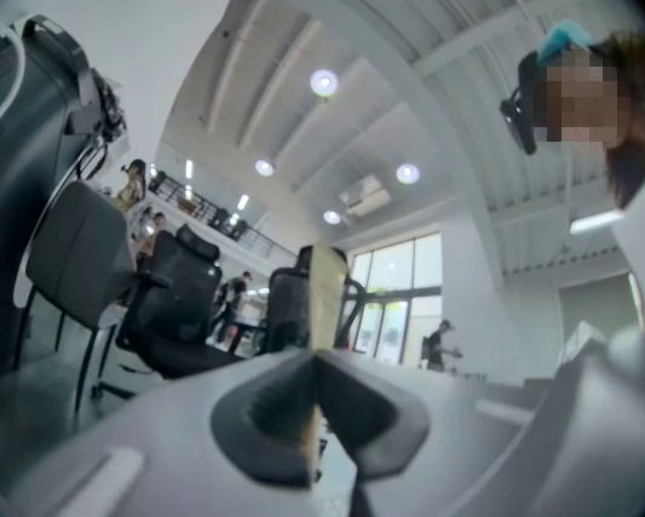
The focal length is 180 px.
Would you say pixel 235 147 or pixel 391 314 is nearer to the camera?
pixel 391 314

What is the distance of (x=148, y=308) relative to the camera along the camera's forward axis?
662mm

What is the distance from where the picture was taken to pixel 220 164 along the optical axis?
5233 mm

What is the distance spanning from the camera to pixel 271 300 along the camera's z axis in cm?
91.1

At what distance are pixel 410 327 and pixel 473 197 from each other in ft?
11.410

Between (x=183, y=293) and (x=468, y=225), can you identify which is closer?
(x=183, y=293)

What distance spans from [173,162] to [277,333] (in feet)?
23.224

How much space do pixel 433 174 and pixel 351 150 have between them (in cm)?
243.4

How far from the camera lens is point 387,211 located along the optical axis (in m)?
5.641

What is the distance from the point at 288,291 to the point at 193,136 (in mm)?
7096

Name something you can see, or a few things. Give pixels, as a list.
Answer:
- wrapper (323, 293)

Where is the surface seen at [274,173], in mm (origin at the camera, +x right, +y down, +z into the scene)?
(-1761, -3140, 6214)

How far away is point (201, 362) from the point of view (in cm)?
48.4

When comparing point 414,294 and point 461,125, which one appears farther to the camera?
point 414,294

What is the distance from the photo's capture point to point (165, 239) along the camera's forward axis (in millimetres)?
834

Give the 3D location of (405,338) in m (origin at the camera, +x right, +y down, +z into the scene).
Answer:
(2.031, 1.925, 4.011)

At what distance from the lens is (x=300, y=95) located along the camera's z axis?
400.3cm

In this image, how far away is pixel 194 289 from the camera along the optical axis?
0.938 metres
